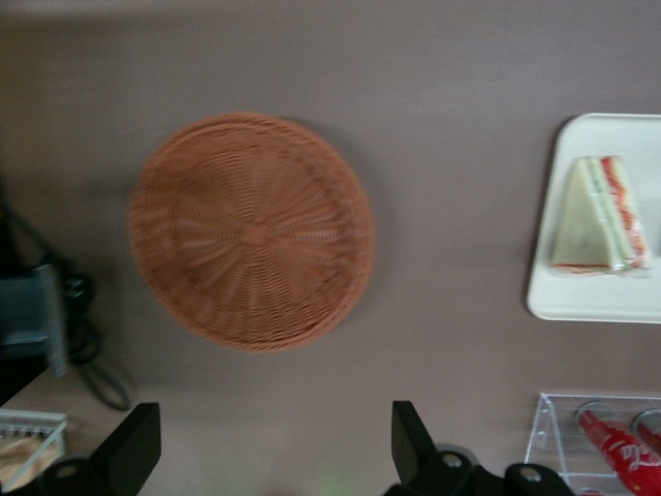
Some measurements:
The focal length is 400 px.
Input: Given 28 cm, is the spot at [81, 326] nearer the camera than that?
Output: no
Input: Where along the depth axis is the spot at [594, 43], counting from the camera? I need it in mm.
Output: about 441 mm
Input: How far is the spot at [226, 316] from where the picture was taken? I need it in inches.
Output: about 21.2 in
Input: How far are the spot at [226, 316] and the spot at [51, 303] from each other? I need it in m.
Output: about 0.212 m
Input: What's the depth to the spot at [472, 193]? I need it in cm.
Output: about 49.9 cm
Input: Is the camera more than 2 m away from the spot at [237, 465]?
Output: no
